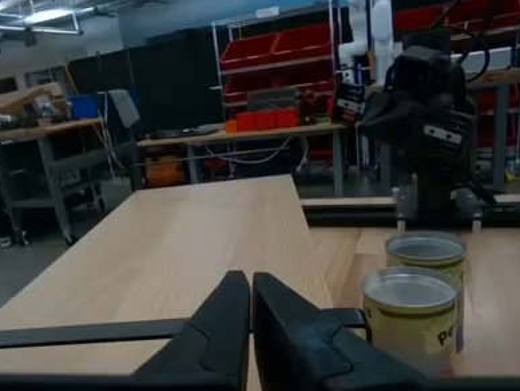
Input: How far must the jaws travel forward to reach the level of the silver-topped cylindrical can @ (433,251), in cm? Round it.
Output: 25
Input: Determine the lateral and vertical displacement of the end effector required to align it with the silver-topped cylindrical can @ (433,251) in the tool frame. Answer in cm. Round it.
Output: right: 18 / down: 10
